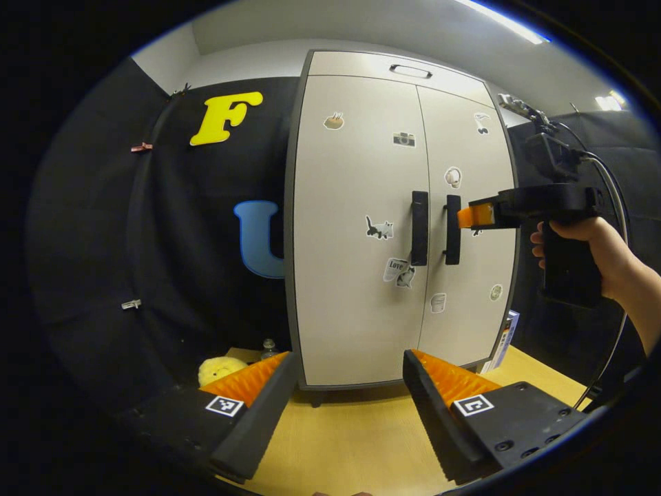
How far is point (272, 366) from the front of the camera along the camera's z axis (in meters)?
0.123

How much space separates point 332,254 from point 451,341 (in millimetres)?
356

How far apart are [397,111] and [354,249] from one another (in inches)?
13.46

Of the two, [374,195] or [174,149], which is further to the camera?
[174,149]

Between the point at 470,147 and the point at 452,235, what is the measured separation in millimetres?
250

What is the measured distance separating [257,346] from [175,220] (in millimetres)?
670

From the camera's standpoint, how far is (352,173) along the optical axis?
37.3 centimetres

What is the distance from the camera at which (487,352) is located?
1.360 ft

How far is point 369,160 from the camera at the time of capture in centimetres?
37.1

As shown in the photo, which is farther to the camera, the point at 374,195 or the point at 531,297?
the point at 531,297

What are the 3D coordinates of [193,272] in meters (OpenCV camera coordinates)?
(-0.544, 0.105, 0.744)

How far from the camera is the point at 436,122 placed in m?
0.363

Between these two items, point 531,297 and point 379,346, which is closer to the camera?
point 379,346

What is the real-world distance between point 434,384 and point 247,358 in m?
0.888

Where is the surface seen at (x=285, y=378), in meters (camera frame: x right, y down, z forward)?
(-0.031, 0.095, 0.117)

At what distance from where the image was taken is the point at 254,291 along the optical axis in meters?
0.768

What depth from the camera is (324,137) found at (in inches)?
14.39

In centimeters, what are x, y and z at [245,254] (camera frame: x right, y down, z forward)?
(-30.6, 2.6, 74.9)

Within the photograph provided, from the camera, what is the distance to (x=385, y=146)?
1.209 ft

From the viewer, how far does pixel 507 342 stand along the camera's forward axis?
1.567 ft

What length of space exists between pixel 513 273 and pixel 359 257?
0.387m
